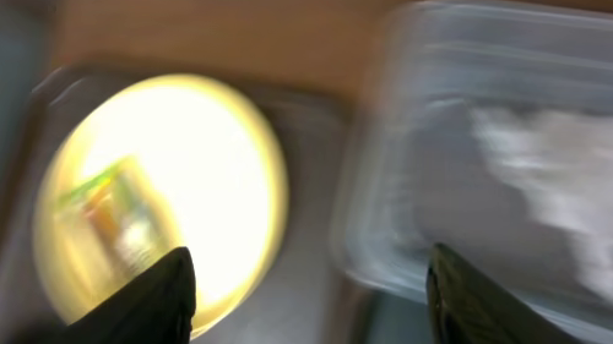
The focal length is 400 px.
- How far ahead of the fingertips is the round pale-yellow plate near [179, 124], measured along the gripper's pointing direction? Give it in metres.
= 0.207
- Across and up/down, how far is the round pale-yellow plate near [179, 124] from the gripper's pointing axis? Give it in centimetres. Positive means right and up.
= (-9.6, -4.8)
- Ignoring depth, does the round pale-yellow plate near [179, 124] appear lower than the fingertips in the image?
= no
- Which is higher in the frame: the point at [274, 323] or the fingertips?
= the fingertips
